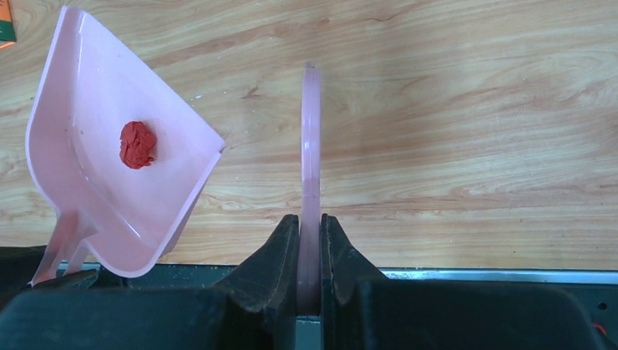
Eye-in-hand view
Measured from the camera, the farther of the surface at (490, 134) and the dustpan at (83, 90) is the surface at (490, 134).
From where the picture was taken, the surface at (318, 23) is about 370 millimeters away.
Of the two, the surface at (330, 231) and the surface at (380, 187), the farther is the surface at (380, 187).
